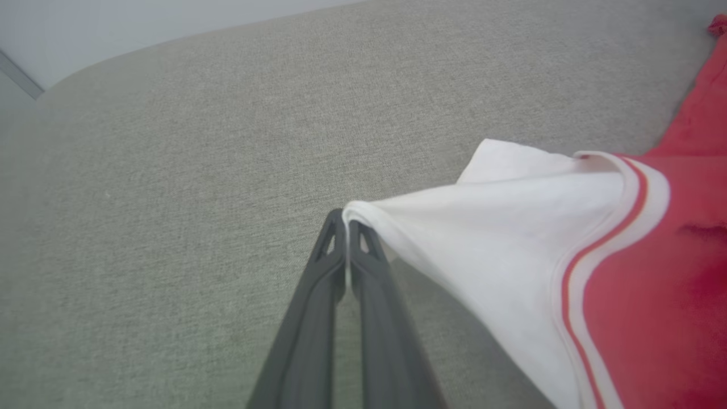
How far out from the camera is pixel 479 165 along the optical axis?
16.0 cm

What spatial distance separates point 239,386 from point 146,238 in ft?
0.322

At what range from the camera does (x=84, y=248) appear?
0.155m

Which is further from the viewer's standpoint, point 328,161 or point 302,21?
point 302,21

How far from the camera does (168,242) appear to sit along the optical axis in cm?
15.0

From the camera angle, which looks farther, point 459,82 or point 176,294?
point 459,82

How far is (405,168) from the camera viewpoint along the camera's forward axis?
162 mm

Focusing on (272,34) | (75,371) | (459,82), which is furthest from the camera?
(272,34)

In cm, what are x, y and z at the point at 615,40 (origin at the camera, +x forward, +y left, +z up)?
(21.8, -20.9, 12.9)

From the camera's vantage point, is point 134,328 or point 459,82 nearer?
point 134,328

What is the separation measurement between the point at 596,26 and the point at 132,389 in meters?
0.403

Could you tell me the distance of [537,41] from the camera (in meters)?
0.224

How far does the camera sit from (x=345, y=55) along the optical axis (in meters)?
0.237

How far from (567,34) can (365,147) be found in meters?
0.208

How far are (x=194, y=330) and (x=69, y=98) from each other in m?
0.310

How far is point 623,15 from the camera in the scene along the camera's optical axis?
242 mm

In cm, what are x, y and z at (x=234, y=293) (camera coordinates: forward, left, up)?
(13.3, 6.3, -4.7)

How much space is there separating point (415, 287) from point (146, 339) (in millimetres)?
129

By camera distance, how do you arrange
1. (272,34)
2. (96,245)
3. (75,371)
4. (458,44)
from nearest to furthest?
(75,371)
(96,245)
(458,44)
(272,34)

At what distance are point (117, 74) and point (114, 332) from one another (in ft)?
0.920

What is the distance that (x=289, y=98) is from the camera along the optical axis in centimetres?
20.8

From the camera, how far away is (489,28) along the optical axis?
0.792 ft

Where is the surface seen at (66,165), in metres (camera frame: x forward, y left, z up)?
(0.200, 0.227, 0.024)
